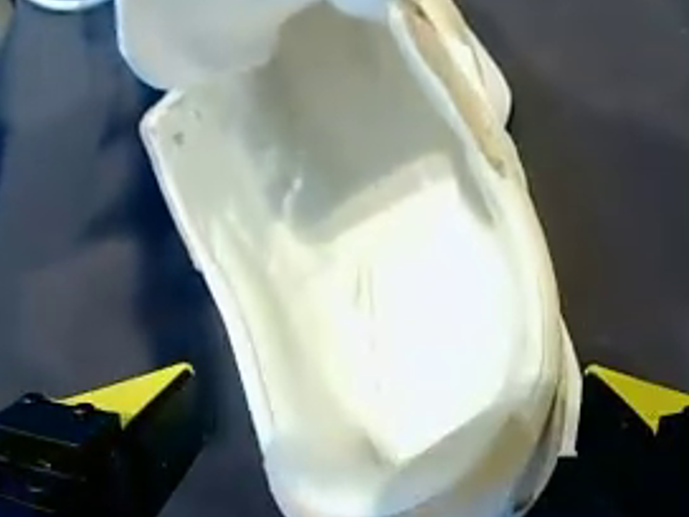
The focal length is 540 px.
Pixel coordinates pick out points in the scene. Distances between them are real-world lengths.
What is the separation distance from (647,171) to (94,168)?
12.51 inches

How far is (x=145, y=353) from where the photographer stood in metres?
0.260

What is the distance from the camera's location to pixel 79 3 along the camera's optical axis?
16.27 inches

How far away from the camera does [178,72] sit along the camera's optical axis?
12.3cm

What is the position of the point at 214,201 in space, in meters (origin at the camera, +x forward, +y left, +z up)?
(0.139, 0.035, 0.015)

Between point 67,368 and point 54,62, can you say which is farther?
point 54,62

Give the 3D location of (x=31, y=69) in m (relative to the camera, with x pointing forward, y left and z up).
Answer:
(0.410, 0.295, 0.162)

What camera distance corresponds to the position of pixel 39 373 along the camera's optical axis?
0.940ft

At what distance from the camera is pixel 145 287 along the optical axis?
27.3cm

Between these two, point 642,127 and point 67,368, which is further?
point 67,368

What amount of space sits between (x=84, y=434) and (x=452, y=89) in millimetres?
108

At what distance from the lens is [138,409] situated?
95mm

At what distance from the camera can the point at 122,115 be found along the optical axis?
12.90 inches

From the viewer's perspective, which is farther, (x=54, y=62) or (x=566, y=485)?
(x=54, y=62)

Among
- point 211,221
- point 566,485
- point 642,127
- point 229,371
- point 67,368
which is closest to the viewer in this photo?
point 211,221

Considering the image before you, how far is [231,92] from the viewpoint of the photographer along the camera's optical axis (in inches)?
5.47

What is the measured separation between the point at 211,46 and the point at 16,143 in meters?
0.350

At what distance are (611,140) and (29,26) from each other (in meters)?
0.547

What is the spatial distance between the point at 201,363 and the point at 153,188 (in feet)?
0.359

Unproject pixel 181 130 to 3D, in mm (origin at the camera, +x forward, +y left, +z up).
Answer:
(134, 44, 33)

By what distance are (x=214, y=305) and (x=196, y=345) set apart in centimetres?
2.2

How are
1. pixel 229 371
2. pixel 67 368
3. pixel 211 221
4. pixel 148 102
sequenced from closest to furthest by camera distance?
1. pixel 211 221
2. pixel 229 371
3. pixel 67 368
4. pixel 148 102

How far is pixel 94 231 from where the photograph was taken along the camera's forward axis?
0.302m
